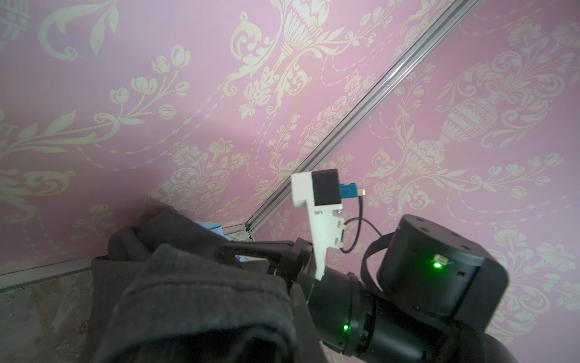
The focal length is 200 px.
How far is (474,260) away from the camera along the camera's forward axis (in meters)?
0.136

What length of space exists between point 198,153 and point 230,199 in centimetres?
22.1

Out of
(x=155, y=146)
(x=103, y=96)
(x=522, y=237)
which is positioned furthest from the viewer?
(x=522, y=237)

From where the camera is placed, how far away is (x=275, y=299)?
7.2 centimetres

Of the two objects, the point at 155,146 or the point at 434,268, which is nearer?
the point at 434,268

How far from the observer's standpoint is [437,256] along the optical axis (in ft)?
0.458

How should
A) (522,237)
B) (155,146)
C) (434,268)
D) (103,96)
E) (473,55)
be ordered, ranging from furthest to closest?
(473,55)
(522,237)
(155,146)
(103,96)
(434,268)

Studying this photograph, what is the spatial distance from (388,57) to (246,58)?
37.1 cm

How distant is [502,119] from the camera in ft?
1.410

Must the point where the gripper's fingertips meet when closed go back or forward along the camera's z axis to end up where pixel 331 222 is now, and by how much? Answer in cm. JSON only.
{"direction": "forward", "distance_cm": 10.0}

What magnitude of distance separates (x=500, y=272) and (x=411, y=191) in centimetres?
42.1

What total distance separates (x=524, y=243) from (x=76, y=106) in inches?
29.83

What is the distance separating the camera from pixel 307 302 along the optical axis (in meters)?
0.163

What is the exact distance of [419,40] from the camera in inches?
19.18

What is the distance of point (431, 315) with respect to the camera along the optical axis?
147mm

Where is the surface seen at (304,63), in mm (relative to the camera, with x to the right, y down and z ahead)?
(30, -187, 357)

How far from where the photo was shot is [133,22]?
198mm

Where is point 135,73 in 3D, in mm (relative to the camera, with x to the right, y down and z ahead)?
(-173, -111, 230)

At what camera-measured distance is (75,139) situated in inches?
9.63

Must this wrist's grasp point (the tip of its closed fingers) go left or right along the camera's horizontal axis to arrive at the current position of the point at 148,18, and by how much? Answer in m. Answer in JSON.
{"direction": "left", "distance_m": 0.139}

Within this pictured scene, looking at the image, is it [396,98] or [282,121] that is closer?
[282,121]

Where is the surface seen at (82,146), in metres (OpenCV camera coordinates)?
(-0.258, -0.037, 0.254)

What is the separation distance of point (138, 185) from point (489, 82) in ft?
2.399

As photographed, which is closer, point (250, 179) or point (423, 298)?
point (423, 298)

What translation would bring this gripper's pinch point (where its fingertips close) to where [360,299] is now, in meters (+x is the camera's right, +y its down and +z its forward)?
(0.063, 0.045, 0.079)

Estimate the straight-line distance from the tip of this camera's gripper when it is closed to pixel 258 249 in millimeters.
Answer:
108

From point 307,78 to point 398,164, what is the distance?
0.324 m
